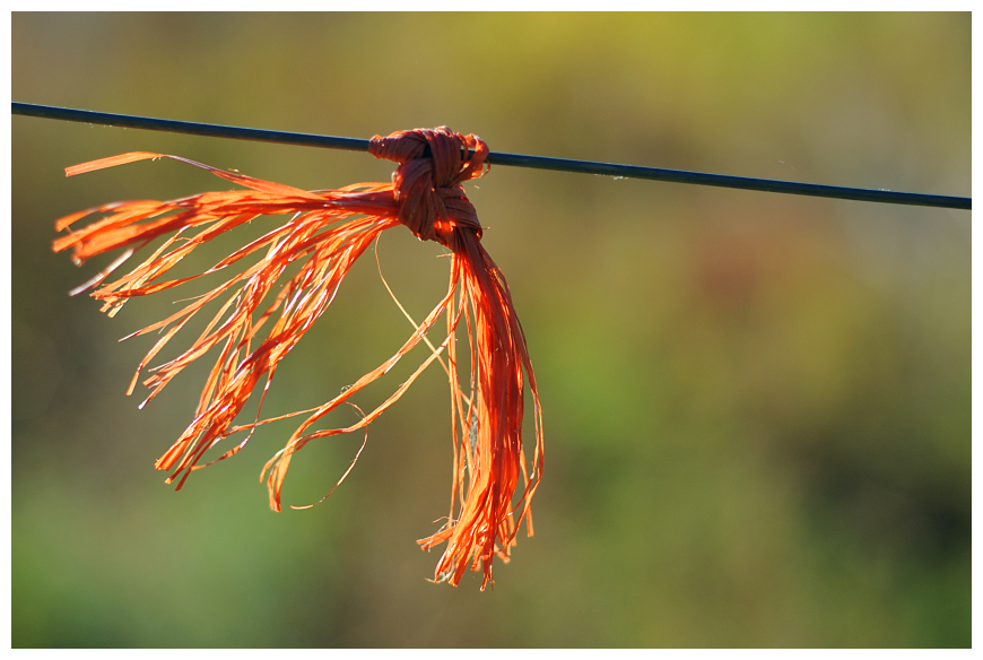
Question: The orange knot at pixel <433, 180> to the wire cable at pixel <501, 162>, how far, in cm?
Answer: 1.6 centimeters.

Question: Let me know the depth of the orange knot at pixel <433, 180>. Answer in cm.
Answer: 19.1 centimeters.

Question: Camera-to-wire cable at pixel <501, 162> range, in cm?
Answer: 18.9 centimeters.

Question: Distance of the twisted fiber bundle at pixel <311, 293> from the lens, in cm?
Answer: 20.8 centimeters.

